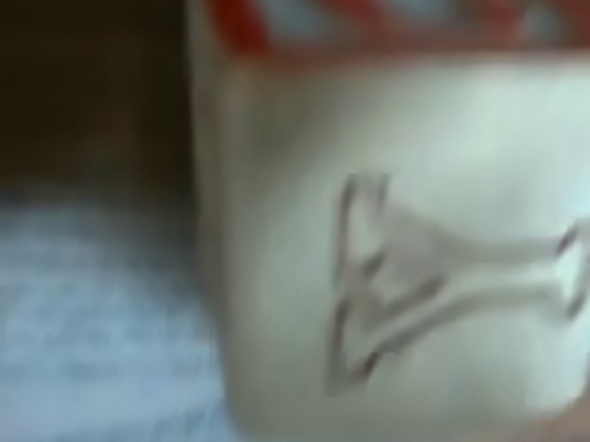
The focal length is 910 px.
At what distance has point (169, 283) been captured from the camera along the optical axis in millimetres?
98

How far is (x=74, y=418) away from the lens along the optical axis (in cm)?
10.5

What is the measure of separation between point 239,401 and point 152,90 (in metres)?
0.03

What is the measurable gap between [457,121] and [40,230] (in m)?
0.05

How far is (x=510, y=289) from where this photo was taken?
66 mm

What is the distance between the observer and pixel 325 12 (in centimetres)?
6.5

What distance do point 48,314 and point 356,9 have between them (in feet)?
0.16

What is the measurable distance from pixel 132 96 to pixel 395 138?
0.118ft

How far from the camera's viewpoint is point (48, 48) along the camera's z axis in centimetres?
8.4

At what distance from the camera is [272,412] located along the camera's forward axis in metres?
0.07

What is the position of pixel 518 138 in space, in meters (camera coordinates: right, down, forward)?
(0.015, -0.005, 0.060)

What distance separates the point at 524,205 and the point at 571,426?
66mm

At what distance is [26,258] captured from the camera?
0.309ft

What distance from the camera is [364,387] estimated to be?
6.9 centimetres

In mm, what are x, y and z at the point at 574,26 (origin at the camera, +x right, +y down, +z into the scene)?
(20, -14, 65)

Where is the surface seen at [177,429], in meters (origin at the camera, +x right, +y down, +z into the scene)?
(-0.013, 0.025, 0.108)

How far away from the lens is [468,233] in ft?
0.21

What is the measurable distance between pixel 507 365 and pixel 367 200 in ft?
0.06
